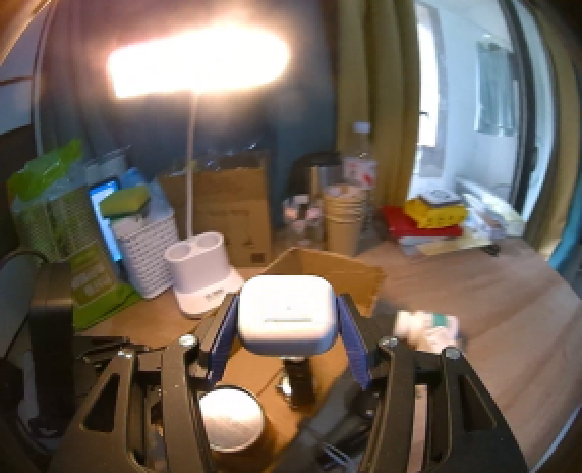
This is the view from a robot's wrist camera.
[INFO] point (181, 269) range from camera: 28.3 centimeters.
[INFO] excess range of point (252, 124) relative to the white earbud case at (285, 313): 24.9 centimeters.
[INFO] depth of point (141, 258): 27.3 centimeters.
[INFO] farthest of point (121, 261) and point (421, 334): Point (121, 261).
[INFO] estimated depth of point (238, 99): 32.8 centimeters.
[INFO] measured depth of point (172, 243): 31.6 centimeters.
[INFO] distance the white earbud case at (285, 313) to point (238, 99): 36.3 centimeters.
